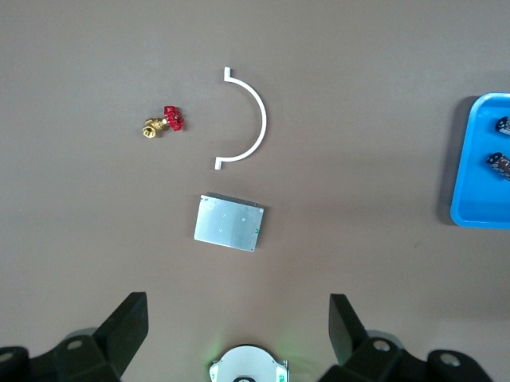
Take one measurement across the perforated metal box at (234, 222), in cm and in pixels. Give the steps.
True size ≈ 13.1 cm
Edges: (197, 215), (260, 228)
Size in pixels = √((260 - 197)² + (228 - 215)²) = 64 px
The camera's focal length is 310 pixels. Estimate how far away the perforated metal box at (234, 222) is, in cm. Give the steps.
Distance = focal length · true size / size in pixels = 310 · 13.1 / 64 = 63.5 cm
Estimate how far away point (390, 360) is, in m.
0.097
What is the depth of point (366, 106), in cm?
60.8
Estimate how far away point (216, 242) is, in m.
0.648
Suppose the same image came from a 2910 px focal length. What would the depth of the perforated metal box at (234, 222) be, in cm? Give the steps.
Distance = focal length · true size / size in pixels = 2910 · 13.1 / 64 = 595.6 cm
